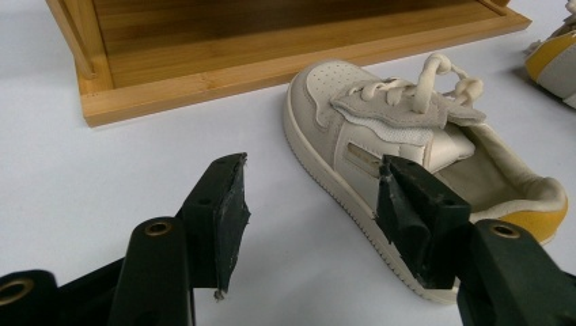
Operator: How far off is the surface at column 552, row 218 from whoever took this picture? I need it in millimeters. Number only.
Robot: 93
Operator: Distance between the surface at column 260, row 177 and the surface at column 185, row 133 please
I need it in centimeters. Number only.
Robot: 5.8
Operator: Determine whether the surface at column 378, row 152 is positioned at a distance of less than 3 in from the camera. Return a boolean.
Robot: False
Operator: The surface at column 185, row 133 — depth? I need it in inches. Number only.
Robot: 7.5
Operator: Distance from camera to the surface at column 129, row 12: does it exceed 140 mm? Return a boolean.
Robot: True
